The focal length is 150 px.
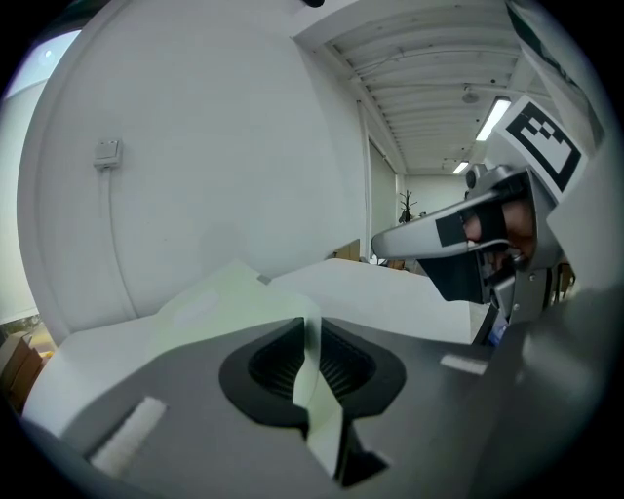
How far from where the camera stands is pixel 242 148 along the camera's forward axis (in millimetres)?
497

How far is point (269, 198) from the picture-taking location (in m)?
0.629

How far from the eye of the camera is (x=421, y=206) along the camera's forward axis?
12.648 ft

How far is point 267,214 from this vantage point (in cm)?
63.3

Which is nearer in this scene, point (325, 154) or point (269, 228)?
point (269, 228)

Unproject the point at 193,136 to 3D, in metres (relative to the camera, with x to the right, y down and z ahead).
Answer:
(-0.395, -0.377, 0.355)

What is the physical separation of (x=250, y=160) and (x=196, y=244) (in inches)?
15.37

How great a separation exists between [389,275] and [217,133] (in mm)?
849

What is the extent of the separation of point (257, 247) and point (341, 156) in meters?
1.019

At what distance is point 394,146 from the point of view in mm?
2588

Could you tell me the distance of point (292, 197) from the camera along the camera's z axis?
0.733 m

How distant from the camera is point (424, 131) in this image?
197.1 centimetres

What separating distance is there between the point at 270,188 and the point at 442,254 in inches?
26.00

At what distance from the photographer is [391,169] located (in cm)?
356.1

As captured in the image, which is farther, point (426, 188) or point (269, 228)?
point (426, 188)

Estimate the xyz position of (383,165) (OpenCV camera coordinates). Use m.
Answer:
(1.716, -1.841, 2.867)

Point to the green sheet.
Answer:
(211, 302)

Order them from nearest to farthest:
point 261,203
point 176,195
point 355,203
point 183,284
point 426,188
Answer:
point 176,195, point 183,284, point 261,203, point 355,203, point 426,188
